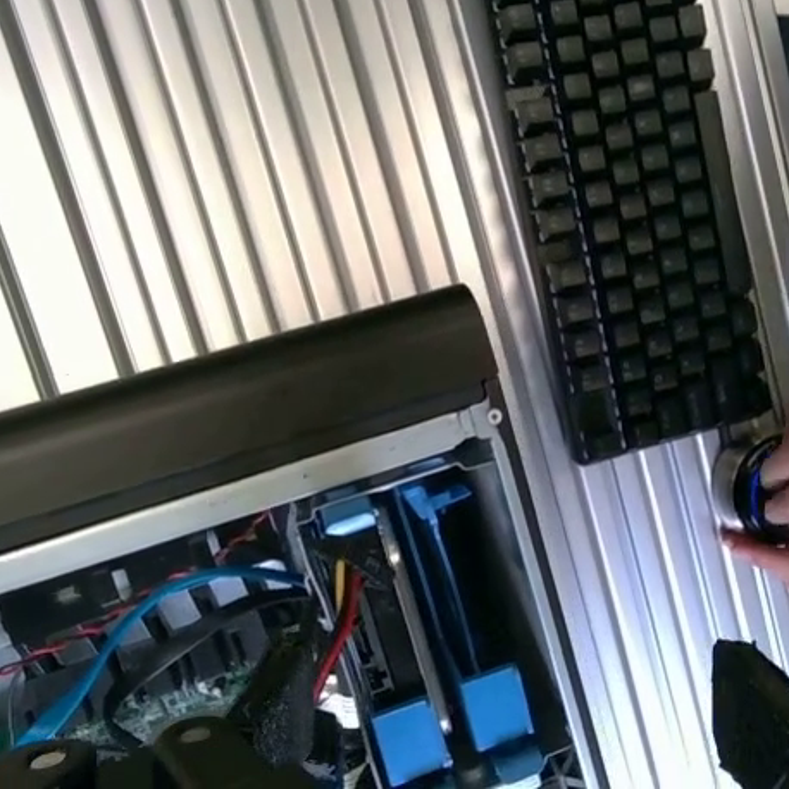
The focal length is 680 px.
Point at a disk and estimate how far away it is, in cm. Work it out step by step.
Location: (731, 484)
Endpoints: (742, 443), (759, 540)
Size in pixels = sqrt((759 - 742)^2 + (540 - 443)^2) = 98 px
Physical size: about 5.9 cm
Distance from the camera = focal length * physical size / size in pixels = 680 * 5.9 / 98 = 40.9 cm
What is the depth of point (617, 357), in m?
0.372
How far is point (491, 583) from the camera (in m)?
0.280
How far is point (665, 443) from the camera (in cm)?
42.1
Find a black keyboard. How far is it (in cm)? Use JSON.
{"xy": [626, 202], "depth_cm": 36.7}
